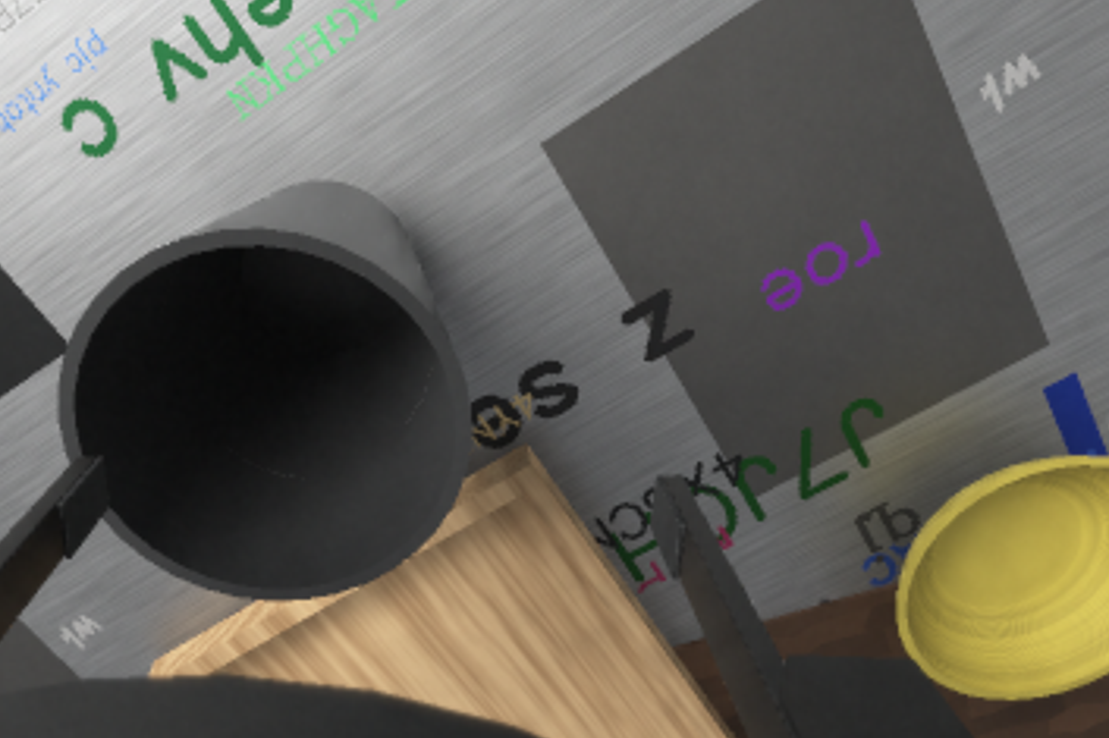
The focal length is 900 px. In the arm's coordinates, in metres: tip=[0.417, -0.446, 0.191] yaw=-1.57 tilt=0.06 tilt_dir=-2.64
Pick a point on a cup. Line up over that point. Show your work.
Cup: at (271, 397)
Where the gripper would land: (398, 286)
Gap right in the image ≈ -0.033 m
Gap up in the image ≈ -0.023 m
Image right, in the arm's axes = (cos(yaw), sin(yaw)) = (cos(-1.57), sin(-1.57)) = (0.001, -1.000)
Image up, in the arm's axes = (-sin(yaw), cos(yaw)) = (1.000, 0.001)
Move = gap right * image right + gap up * image up = -0.033 * (0.001, -1.000) + (-0.023) * (1.000, 0.001) = (-0.023, 0.033) m
Target = tip + move = (0.417, -0.446) + (-0.023, 0.033) = (0.394, -0.413) m
Distance to move = sqrt((-0.023)^2 + 0.033^2) = 0.040 m
Lined up before the move (within 0.02 m)? 0.040 >= 0.02, so no
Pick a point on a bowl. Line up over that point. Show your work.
Bowl: at (1047, 576)
Where the gripper would land: (398, 286)
Gap right in the image ≈ 0.220 m
Gap up in the image ≈ -0.096 m
Image right, in the arm's axes = (cos(yaw), sin(yaw)) = (cos(-1.57), sin(-1.57)) = (0.001, -1.000)
Image up, in the arm's axes = (-sin(yaw), cos(yaw)) = (1.000, 0.001)
Move = gap right * image right + gap up * image up = 0.220 * (0.001, -1.000) + (-0.096) * (1.000, 0.001) = (-0.096, -0.220) m
Target = tip + move = (0.417, -0.446) + (-0.096, -0.220) = (0.321, -0.666) m
Distance to move = sqrt((-0.096)^2 + (-0.220)^2) = 0.240 m
Lined up before the move (within 0.02 m)? 0.240 >= 0.02, so no
